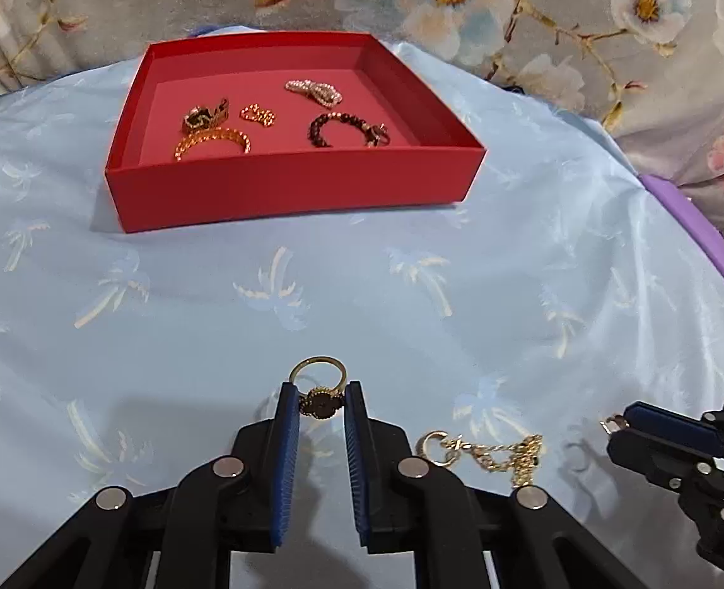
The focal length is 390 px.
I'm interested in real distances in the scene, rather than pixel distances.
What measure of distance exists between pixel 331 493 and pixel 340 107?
1.064 feet

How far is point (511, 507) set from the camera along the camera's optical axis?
69 mm

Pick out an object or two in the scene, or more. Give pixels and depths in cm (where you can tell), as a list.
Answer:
- red tray (294,197): 23.0 cm
- blue palm-print cloth (130,324): 16.3 cm
- gold ring (320,386)
- small hoop (427,444)

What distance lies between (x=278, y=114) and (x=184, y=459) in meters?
0.289

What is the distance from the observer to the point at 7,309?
145 millimetres

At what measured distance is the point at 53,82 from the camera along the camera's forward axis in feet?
0.979

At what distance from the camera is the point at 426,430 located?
0.533ft

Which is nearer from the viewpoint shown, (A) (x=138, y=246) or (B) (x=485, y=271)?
(A) (x=138, y=246)

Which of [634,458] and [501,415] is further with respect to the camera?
[501,415]

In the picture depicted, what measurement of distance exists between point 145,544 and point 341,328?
140 mm

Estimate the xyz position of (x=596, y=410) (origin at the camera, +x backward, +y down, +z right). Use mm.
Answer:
(-186, 65, 136)

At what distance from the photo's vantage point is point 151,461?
12.4cm

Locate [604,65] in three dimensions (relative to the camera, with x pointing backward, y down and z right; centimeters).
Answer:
(-41.6, -33.0, 36.9)

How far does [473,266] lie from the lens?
9.73 inches

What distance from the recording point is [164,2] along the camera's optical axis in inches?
12.17

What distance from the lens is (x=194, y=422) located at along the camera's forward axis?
141 millimetres

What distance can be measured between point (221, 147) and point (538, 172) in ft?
0.982
